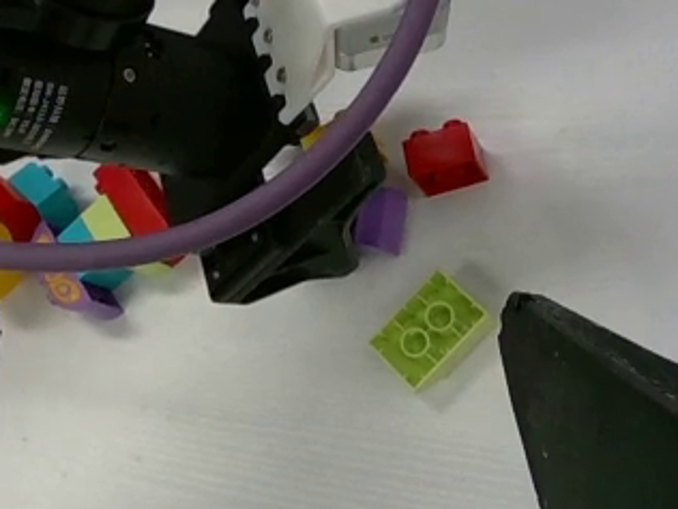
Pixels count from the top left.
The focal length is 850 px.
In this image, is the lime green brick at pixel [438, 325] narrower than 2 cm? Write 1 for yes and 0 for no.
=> 0
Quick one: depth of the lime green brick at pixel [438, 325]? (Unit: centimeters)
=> 38.1 cm
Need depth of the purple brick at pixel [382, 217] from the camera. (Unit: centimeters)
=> 41.0 cm
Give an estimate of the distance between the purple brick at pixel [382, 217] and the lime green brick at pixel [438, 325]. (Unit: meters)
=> 0.059 m
